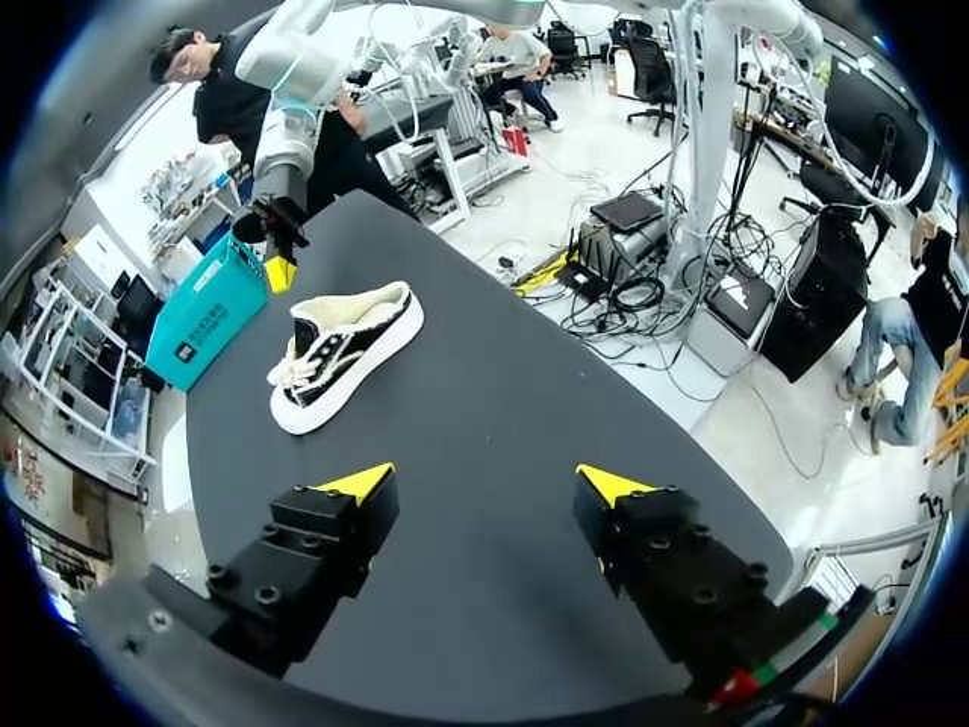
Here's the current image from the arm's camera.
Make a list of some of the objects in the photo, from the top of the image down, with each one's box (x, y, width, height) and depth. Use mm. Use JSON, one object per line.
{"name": "red box", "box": [503, 127, 25, 31], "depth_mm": 1891}
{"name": "black and white sneaker", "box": [268, 282, 156, 153], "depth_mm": 339}

